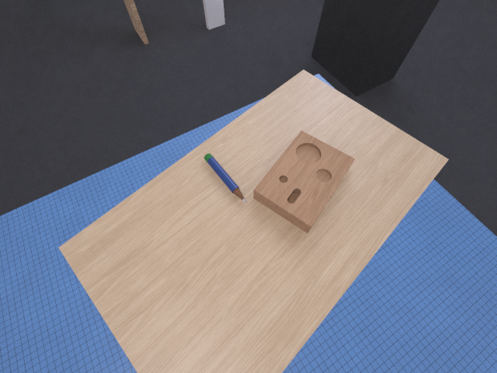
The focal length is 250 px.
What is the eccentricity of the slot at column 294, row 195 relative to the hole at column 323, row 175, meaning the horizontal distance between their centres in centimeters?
About 6.8 centimetres

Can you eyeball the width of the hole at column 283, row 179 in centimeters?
About 1.5 centimetres

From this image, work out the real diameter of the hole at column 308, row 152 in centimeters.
About 4.6 centimetres

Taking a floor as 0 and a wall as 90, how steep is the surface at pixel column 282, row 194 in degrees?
About 0 degrees

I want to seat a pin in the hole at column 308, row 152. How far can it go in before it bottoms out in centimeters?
About 0.8 centimetres

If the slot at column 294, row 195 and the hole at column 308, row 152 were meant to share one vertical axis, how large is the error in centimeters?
About 9.4 centimetres

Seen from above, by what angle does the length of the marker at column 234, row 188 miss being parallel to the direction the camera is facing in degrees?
About 37 degrees

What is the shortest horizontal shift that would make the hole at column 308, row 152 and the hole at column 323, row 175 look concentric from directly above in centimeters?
About 5.2 centimetres

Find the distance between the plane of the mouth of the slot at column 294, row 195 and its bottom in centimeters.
About 1.8 centimetres

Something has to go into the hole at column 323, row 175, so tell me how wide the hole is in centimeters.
About 2.7 centimetres

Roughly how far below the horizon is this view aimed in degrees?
About 62 degrees

